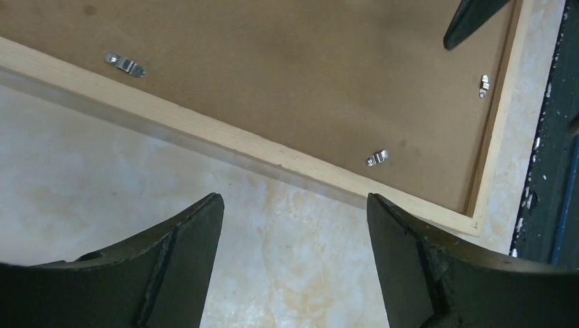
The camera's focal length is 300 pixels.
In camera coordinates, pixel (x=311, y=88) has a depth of 22.1 centimetres.
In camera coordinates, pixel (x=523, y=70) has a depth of 32.0 centimetres.
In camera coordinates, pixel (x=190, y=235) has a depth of 10.6 centimetres.
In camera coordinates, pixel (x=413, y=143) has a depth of 25.3 centimetres.
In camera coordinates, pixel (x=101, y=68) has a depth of 17.3 centimetres.
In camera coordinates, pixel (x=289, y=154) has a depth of 20.4 centimetres.
